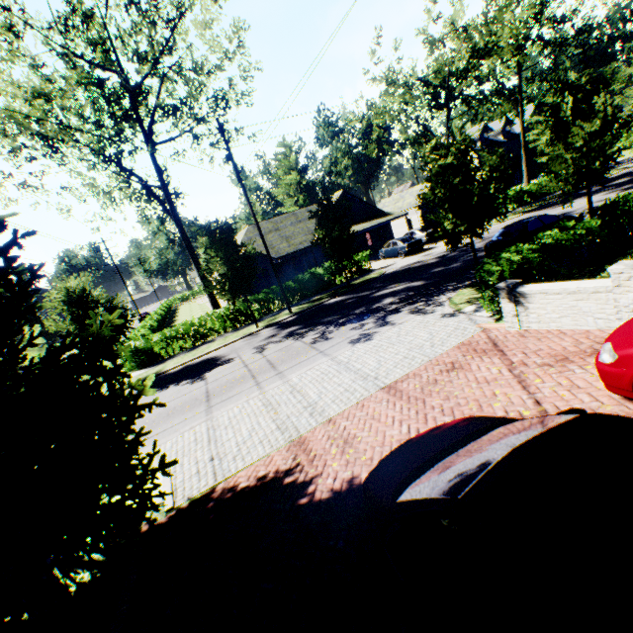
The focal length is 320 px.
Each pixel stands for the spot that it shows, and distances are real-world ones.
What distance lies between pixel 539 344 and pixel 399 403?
345cm

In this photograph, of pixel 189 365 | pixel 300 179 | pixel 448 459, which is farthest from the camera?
pixel 300 179

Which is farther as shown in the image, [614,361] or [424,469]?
[614,361]

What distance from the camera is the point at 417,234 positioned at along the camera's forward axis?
2948 centimetres

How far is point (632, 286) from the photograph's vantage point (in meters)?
5.93

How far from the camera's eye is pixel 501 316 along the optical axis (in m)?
9.74

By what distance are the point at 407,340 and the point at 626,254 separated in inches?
300

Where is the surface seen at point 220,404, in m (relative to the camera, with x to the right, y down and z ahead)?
(-3.34, 3.03, 10.97)

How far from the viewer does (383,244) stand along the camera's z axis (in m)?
38.0

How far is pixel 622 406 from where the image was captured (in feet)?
14.4

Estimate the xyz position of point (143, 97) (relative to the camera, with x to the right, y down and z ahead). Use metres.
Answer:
(-9.30, -11.80, 17.05)

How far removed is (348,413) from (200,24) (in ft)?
79.0

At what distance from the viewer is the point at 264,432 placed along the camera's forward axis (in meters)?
8.23

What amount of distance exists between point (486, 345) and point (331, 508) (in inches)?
234

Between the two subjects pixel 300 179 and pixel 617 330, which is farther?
pixel 300 179

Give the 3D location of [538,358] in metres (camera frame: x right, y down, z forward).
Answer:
(4.64, 0.88, 6.61)

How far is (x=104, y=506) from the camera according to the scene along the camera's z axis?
4.45 metres

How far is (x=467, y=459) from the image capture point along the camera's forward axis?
2688 mm

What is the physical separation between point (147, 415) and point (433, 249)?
2273cm

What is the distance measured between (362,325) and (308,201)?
189 ft

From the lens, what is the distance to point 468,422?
3.77 meters

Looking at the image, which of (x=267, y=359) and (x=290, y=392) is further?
(x=267, y=359)

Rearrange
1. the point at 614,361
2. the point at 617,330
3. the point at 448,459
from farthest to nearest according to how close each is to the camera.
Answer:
the point at 617,330 > the point at 614,361 > the point at 448,459
